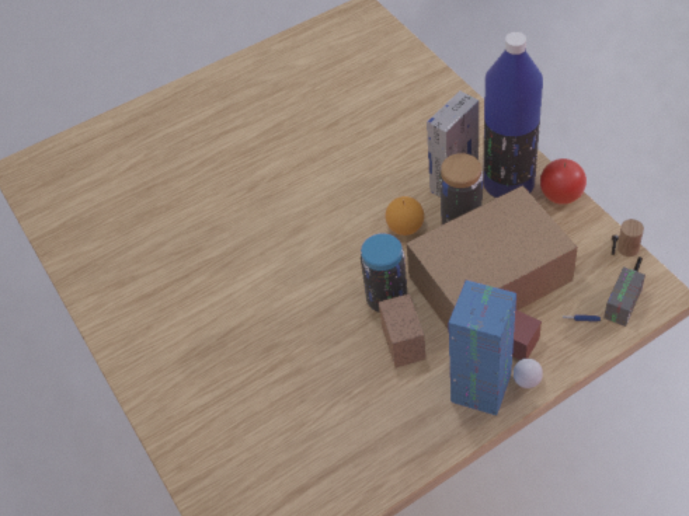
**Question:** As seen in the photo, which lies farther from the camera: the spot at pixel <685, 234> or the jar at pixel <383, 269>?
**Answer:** The spot at pixel <685, 234>

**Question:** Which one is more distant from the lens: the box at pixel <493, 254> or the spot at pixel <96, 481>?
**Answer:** The spot at pixel <96, 481>

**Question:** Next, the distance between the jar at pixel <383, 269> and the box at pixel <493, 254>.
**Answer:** 0.17 metres

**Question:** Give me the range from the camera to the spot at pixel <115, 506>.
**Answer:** 2.05 metres

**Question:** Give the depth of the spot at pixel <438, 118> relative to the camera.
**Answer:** 1.49 metres

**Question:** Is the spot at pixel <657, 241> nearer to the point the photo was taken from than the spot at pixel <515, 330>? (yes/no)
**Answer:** No

